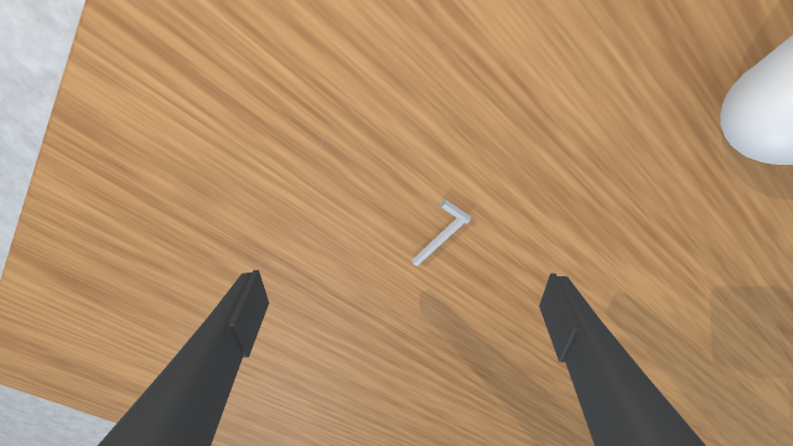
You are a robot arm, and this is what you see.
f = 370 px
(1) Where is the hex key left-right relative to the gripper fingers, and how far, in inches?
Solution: 0.8 inches right
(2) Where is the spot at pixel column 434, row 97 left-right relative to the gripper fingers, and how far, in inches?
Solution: 0.4 inches right
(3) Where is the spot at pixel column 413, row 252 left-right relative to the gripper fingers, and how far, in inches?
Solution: 0.2 inches right
